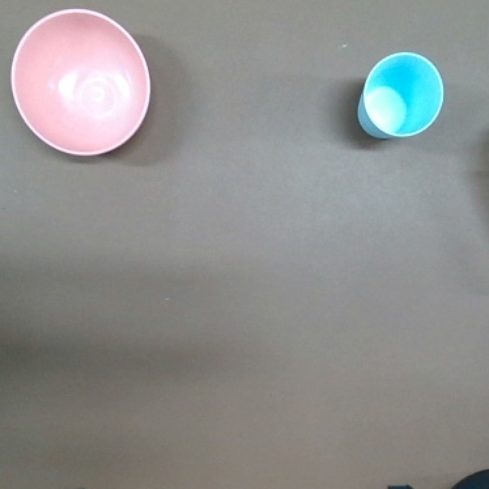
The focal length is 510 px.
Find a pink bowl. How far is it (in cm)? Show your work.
Position in the image: (80, 71)
Edges: (32, 130), (128, 34)
Span in the image = √((128 - 32)² + (130 - 34)²) = 136 px
Actual span ≈ 13.4 cm
Distance from the camera = focal length · actual span / span in the image = 510 · 13.4 / 136 = 50.2 cm
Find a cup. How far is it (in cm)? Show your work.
Position in the image: (403, 94)
Edges: (400, 52), (400, 136)
Span in the image = 136 - 52 = 84 px
Actual span ≈ 8.3 cm
Distance from the camera = focal length · actual span / span in the image = 510 · 8.3 / 84 = 50.4 cm
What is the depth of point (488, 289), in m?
0.59
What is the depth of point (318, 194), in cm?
56.7
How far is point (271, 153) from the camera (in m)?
0.56
